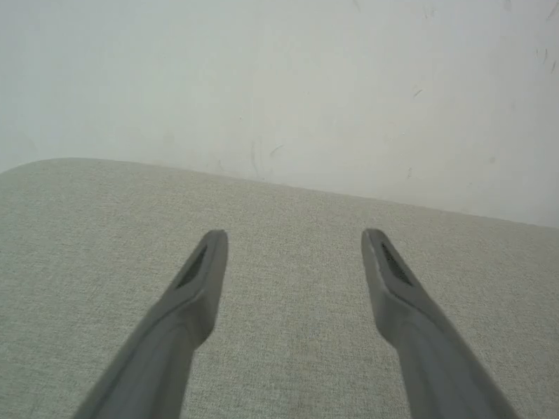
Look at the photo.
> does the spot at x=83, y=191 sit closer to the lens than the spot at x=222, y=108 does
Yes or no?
yes
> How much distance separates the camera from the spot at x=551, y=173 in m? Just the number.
0.531
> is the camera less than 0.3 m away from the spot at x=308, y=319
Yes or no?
yes
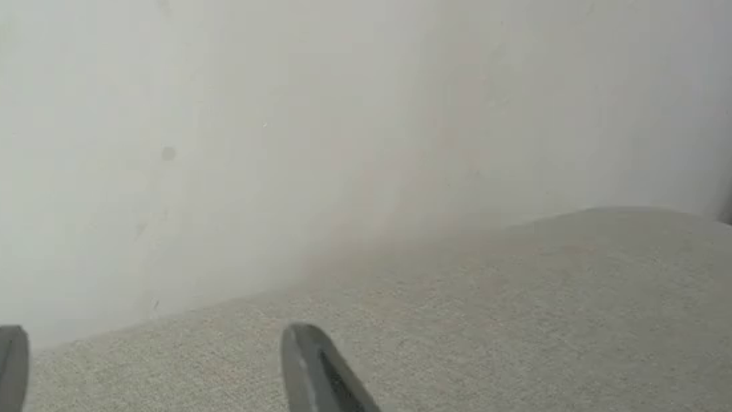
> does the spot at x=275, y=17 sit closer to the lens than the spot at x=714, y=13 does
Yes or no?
yes
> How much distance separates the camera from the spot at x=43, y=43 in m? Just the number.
0.313
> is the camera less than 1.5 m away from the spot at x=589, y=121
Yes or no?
yes
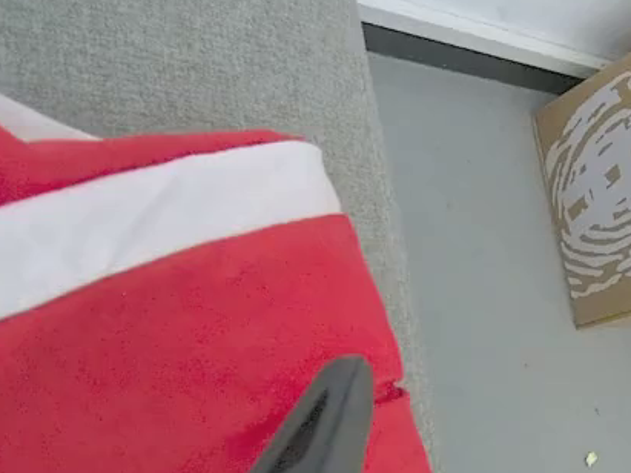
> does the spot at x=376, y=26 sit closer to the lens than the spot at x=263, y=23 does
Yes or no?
no
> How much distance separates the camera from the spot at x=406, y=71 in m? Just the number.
0.712
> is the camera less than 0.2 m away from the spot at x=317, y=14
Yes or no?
no
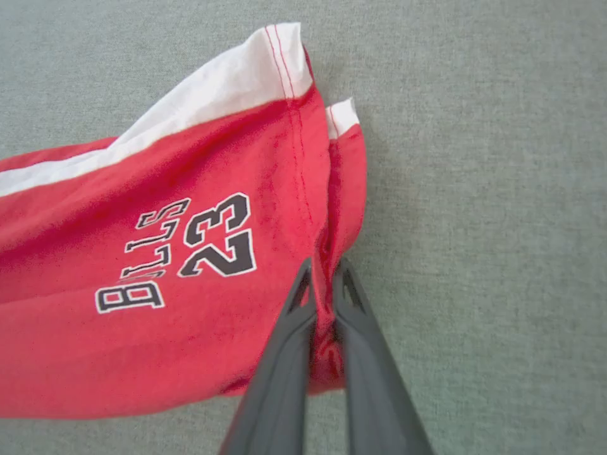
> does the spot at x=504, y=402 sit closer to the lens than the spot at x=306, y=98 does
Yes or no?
yes
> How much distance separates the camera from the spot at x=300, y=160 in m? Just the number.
0.140
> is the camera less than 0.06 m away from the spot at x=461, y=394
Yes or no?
no
